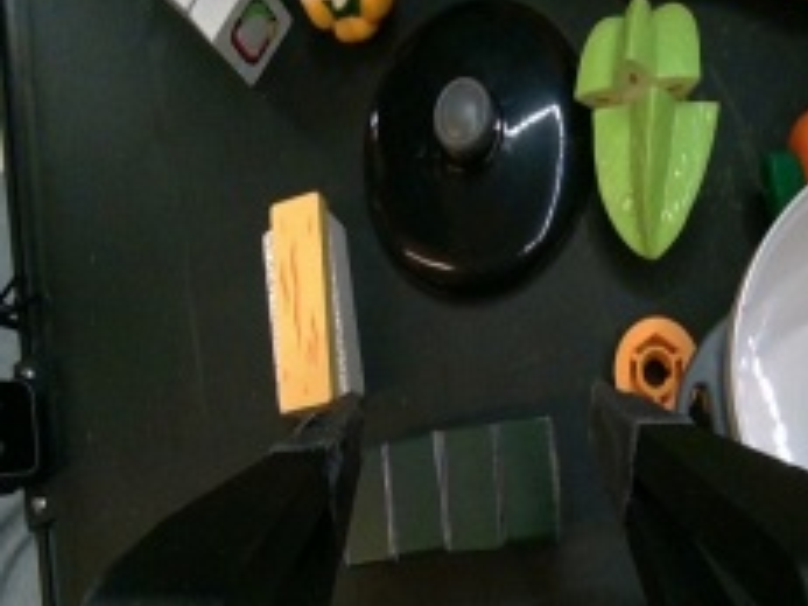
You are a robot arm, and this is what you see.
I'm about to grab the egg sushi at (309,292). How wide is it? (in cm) 3.9 cm, roughly.
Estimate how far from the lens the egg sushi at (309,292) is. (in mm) The camera is 262 mm from the egg sushi at (309,292).
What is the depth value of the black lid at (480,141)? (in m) Close to 0.253 m.
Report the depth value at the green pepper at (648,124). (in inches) That's 8.7 in.
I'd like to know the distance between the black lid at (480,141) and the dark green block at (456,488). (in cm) Just about 11.8 cm.
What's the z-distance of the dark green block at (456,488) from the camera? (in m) It's 0.226 m away.
